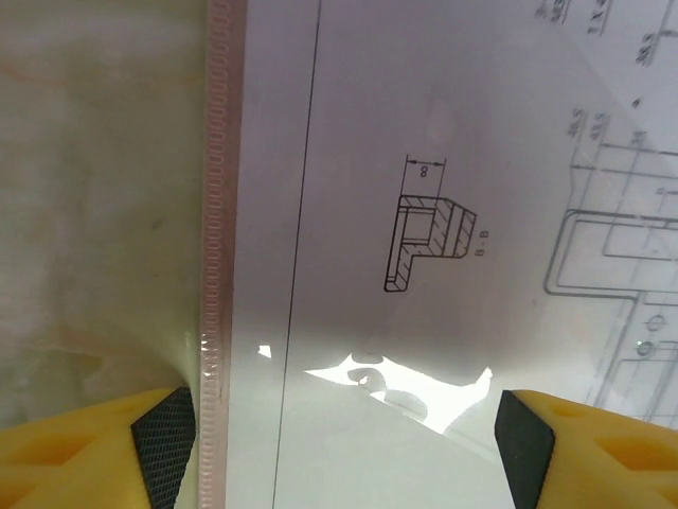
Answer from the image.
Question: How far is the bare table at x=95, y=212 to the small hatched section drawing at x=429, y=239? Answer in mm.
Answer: 65

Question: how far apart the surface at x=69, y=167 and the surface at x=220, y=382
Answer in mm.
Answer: 53

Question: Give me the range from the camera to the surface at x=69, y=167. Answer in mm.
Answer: 73

